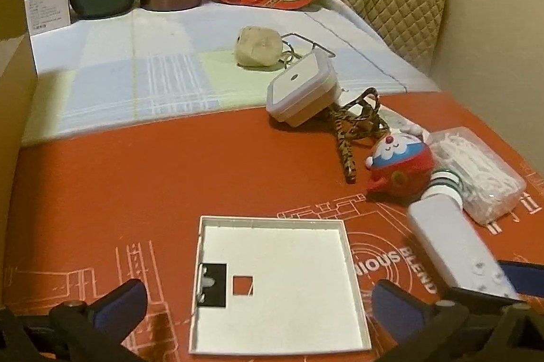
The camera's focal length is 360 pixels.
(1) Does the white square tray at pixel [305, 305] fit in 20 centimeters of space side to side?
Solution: Yes.
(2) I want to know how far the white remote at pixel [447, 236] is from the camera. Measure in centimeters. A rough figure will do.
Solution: 18 centimeters.
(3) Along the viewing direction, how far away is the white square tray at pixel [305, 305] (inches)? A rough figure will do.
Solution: 7 inches.
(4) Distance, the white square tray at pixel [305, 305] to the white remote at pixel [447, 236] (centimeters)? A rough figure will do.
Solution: 9 centimeters.
